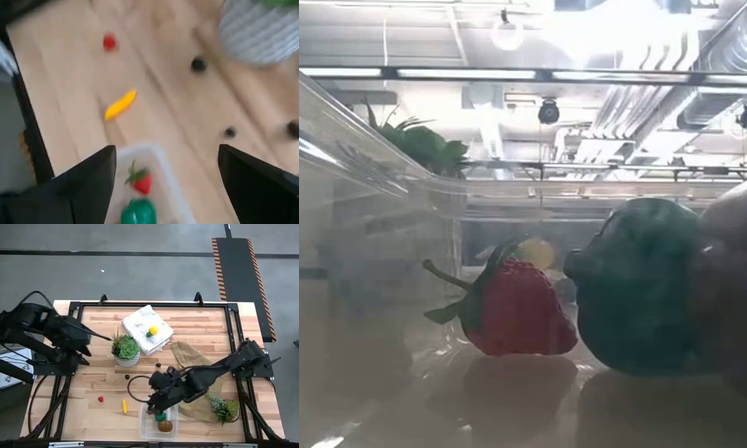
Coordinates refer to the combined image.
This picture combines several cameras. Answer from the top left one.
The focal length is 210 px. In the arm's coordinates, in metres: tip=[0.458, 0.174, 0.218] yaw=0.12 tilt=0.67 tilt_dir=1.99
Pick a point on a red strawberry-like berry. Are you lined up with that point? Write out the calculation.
Red strawberry-like berry: pixel (141, 181)
Spot straight below the gripper: (190, 169)
Error right in the image ≈ -0.065 m
Error up in the image ≈ -0.018 m
Image right, in the arm's axes = (cos(yaw), sin(yaw)) = (cos(0.12), sin(0.12)) = (0.993, 0.120)
Image up, in the arm's axes = (-sin(yaw), cos(yaw)) = (-0.120, 0.993)
Move = error right × image right + error up × image up = -0.065 × (0.993, 0.120) + (-0.018) × (-0.120, 0.993) = (-0.062, -0.026) m
New position = tip + move = (0.458, 0.174) + (-0.062, -0.026) = (0.396, 0.148) m
Length of the move = √((-0.062)² + (-0.026)²) = 0.067 m
Lined up (within 0.02 m)? 0.067 ≥ 0.02, so no
